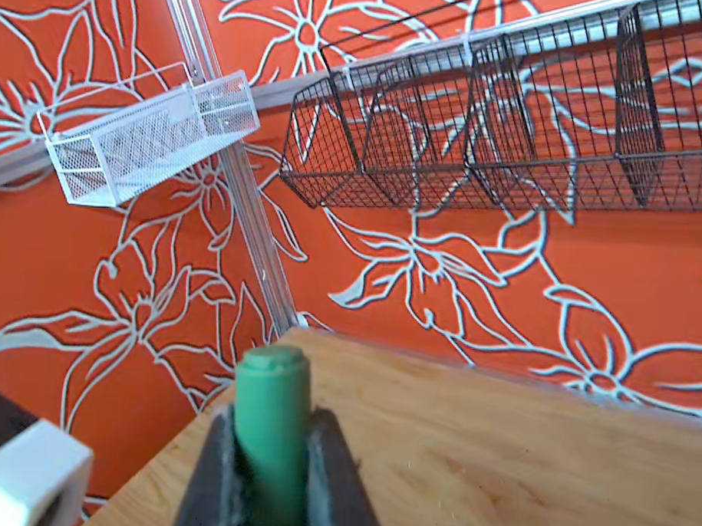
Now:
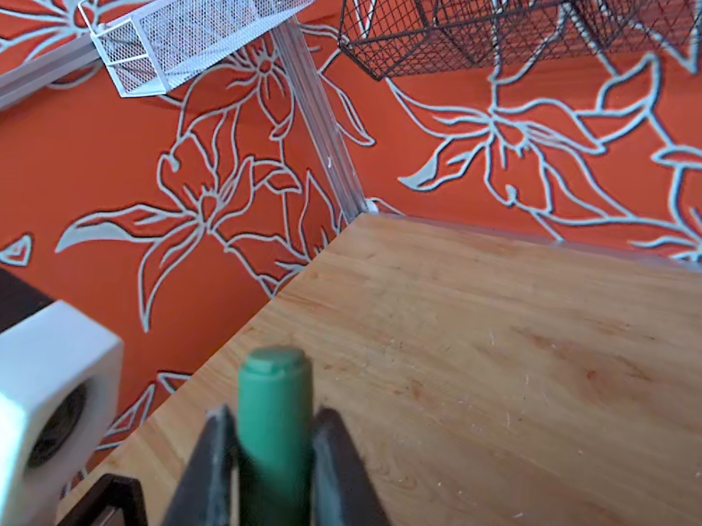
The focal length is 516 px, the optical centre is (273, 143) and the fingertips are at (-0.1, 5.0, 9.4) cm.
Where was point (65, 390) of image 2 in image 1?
[54, 492]
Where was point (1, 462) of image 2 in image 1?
out of view
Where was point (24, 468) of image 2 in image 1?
out of view
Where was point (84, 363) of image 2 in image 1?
[67, 470]
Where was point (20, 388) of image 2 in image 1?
[23, 490]
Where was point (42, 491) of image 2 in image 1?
out of view
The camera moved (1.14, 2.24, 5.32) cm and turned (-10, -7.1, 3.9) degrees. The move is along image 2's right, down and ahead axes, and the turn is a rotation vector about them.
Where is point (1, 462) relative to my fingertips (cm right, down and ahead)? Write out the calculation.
Match in image 1: out of view, so can't triangulate
Depth ≈ 9.5 cm
Right of the camera ≈ -5.0 cm
Down from the camera ≈ 5.5 cm
Offset = (right, down, depth) - fingertips = (-5.0, 5.5, 9.5) - (-0.1, 5.0, 9.4) = (-4.9, 0.5, 0.1) cm
Between the fingers? maybe
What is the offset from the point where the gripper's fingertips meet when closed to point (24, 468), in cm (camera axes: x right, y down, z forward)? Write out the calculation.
Match in image 1: out of view, so can't triangulate
Depth ≈ 10.1 cm
Right of the camera ≈ -4.9 cm
Down from the camera ≈ 6.0 cm
Offset = (right, down, depth) - fingertips = (-4.9, 6.0, 10.1) - (-0.1, 5.0, 9.4) = (-4.8, 1.0, 0.7) cm
Between the fingers? maybe
